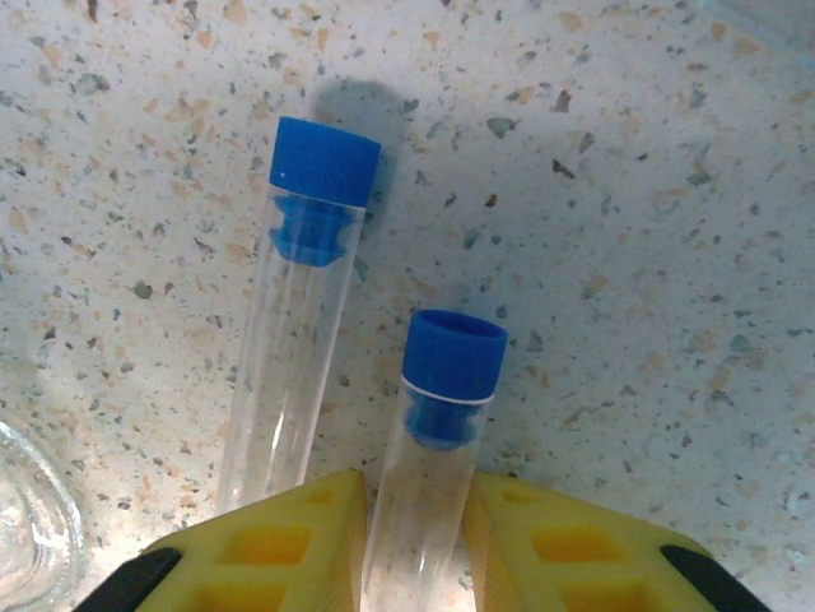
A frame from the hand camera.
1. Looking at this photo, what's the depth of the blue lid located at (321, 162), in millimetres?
72
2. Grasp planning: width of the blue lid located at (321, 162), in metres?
0.010
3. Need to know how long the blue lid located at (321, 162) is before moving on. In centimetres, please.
1.5
